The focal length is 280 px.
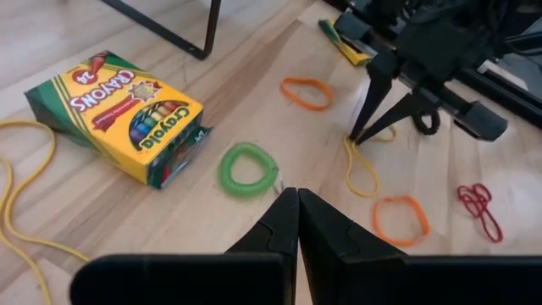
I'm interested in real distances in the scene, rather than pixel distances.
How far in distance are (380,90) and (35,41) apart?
1.055 feet

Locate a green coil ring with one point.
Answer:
(248,169)

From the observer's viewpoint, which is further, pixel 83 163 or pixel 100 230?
pixel 83 163

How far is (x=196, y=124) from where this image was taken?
23.2cm

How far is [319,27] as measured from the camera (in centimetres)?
43.3

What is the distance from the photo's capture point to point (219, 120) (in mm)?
258

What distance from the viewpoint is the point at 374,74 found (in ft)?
0.877

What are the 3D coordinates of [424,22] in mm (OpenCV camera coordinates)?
(132, -115, 236)

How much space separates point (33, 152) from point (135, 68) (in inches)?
3.74

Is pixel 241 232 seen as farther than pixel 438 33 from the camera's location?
No

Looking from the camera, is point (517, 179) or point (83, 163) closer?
point (83, 163)

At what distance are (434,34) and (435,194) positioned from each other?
16.5 centimetres

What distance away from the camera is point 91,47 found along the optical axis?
0.258 meters

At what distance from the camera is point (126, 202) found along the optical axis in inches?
7.45

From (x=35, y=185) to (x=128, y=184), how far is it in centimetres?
5.4

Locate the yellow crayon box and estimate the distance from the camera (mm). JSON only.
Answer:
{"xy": [118, 114], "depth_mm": 196}

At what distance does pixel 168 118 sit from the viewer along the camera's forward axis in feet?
0.687

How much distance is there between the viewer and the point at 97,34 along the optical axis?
0.889 feet

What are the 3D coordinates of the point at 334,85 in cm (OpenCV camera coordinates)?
(7.8, -8.9, 35.3)
